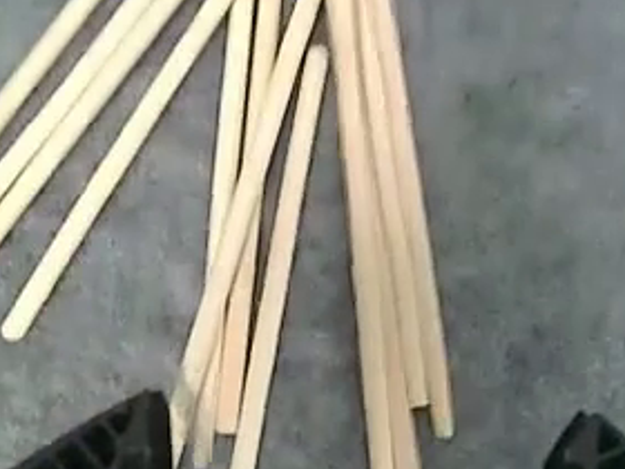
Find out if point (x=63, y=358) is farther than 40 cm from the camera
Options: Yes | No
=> No
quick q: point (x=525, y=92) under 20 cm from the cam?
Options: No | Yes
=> No
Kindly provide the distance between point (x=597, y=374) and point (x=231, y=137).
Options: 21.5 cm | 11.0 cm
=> 11.0 cm
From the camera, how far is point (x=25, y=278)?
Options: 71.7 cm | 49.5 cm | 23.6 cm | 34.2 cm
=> 23.6 cm
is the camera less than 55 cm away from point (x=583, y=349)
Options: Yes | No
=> Yes
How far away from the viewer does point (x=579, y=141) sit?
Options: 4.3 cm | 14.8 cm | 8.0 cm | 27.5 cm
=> 27.5 cm
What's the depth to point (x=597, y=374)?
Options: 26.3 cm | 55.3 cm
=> 26.3 cm
